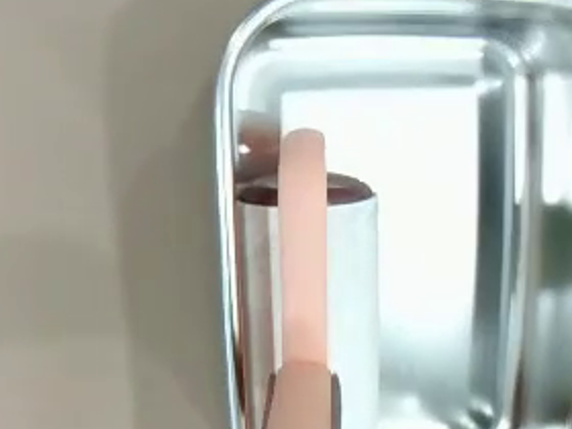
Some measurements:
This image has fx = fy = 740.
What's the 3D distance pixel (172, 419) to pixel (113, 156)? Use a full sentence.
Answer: In the real scene, pixel (172, 419) and pixel (113, 156) are separated by 95 mm, point to point.
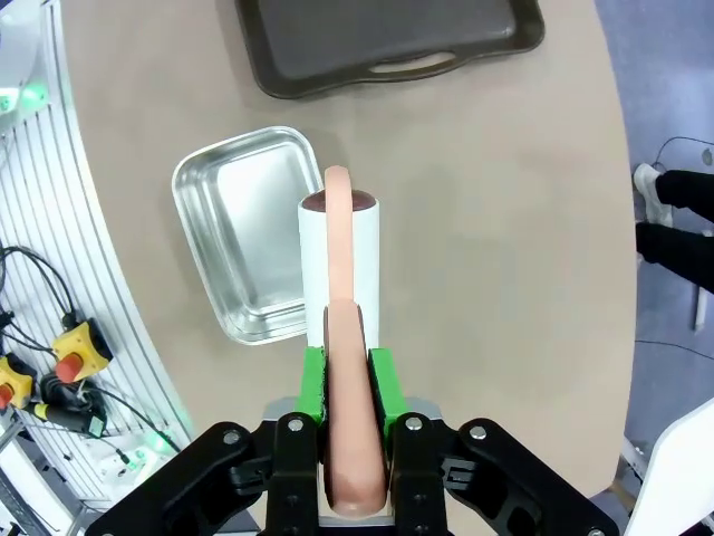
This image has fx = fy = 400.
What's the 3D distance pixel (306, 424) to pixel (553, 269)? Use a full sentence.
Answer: In the real scene, pixel (306, 424) and pixel (553, 269) are separated by 408 mm, point to point.
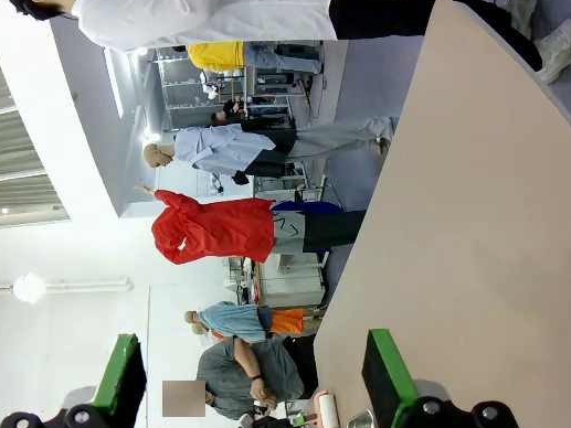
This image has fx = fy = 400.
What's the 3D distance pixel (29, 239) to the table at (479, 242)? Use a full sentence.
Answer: In the real scene, pixel (29, 239) and the table at (479, 242) are separated by 5080 mm, point to point.
